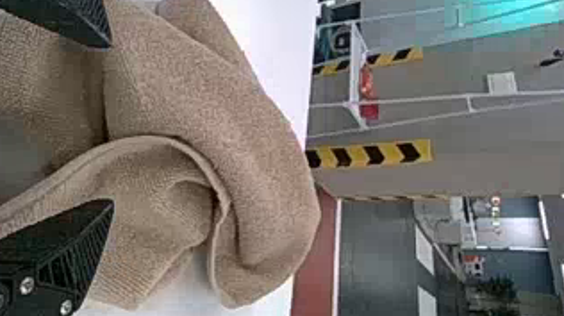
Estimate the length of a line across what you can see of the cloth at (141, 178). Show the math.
True size ≈ 18.9 cm
Opposite edges: (140, 7), (143, 300)
Apparent size = √((143 - 140)² + (300 - 7)²) = 293 px
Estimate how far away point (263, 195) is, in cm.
27.3
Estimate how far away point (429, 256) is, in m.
7.30
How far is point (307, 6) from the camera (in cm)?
65.7
